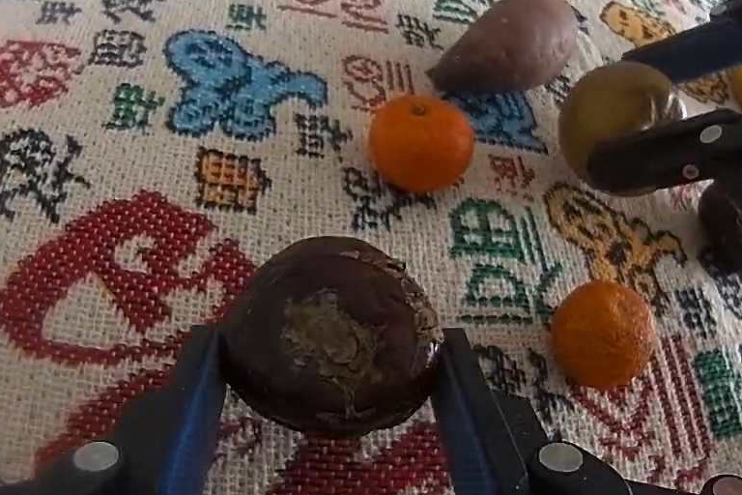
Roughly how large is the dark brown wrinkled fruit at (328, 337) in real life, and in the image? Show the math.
Physical span: about 4.1 cm
Opposite edges: (244, 289), (429, 394)
Span in the image = sqrt((429 - 244)^2 + (394 - 289)^2) = 213 px
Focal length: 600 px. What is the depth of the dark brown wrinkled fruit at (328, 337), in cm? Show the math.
Distance from the camera = focal length * physical span / span in the image = 600 * 4.1 / 213 = 11.5 cm
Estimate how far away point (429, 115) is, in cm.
18.3
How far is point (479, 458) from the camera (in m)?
0.079
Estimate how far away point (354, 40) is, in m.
0.245
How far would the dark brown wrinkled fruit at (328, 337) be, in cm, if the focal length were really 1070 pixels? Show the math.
Distance from the camera = focal length * physical span / span in the image = 1070 * 4.1 / 213 = 20.6 cm
